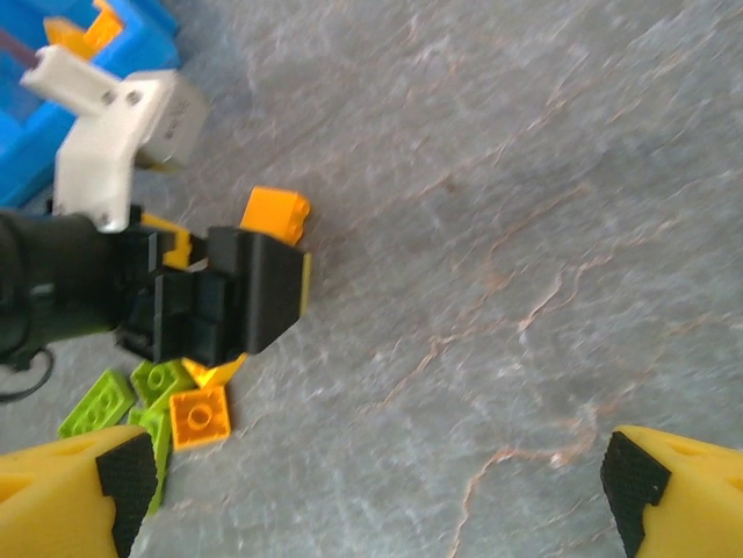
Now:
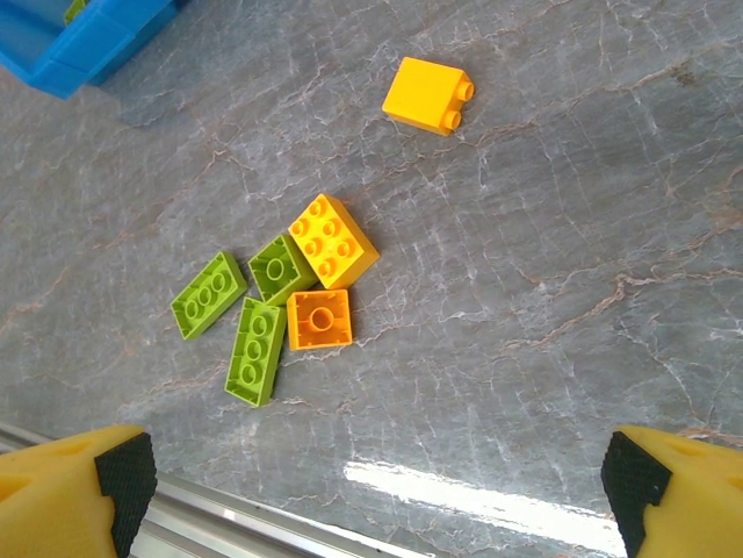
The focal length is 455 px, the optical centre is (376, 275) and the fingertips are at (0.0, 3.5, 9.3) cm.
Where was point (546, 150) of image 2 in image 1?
[367, 248]
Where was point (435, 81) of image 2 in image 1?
[278, 203]
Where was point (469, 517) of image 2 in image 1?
out of view
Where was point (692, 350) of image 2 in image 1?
[489, 388]
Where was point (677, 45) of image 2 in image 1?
[442, 165]
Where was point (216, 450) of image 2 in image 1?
out of view
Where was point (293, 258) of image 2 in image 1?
[170, 365]
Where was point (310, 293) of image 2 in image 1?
[187, 394]
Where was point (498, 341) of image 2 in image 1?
[351, 409]
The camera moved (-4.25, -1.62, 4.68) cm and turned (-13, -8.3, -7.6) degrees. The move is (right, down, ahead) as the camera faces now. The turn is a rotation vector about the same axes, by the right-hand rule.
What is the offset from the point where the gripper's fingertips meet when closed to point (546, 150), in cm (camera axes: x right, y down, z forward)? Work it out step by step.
In image 1: (367, 248)
Lens distortion: small
Corrected for the turn = (367, 248) rotated by (13, 8.3, 7.6) degrees = (445, 144)
Disparity in x = 445 − 546 = -101 px
Pixels from centre = 445 − 376 = 69 px
Depth = (focal length × move right − pixels from centre × move ahead) ÷ disparity = (455 × (-4.25) − 69 × 4.68) ÷ (-101) = (-1933.75 − 322.92) ÷ (-101) = -2256.67 ÷ (-101) = 22.3 cm
Right of the camera = (x − centre x) × depth ÷ focal length = (546 − 376) × 22.3 ÷ 455 = 8.3 cm
Down from the camera = (y − centre y) × depth ÷ focal length = (150 − 275) × 22.3 ÷ 455 = -6.1 cm
From the fingertips = (right, down, depth) − fingertips = (8.3, -6.1, 22.3) − (0.0, 3.5, 9.3) = (8.3, -9.6, 13.0) cm
Would closing now pinch that exact spot? no
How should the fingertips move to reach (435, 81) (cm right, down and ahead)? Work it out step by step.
In image 1: (278, 203)
Lens distortion: small
Corrected for the turn = (278, 203) rotated by (13, 8.3, 7.6) degrees = (359, 85)
Disparity in x = 359 − 435 = -76 px
Pixels from centre = 359 − 376 = -17 px
Depth = (focal length × move right − pixels from centre × move ahead) ÷ disparity = (455 × (-4.25) − (-17) × 4.68) ÷ (-76) = (-1933.75 − (-79.56)) ÷ (-76) = -1854.19 ÷ (-76) = 24.4 cm
Right of the camera = (x − centre x) × depth ÷ focal length = (435 − 376) × 24.4 ÷ 455 = 3.2 cm
Down from the camera = (y − centre y) × depth ÷ focal length = (81 − 275) × 24.4 ÷ 455 = -10.4 cm
From the fingertips = (right, down, depth) − fingertips = (3.2, -10.4, 24.4) − (0.0, 3.5, 9.3) = (3.2, -13.9, 15.1) cm
Would closing now pinch that exact spot? no
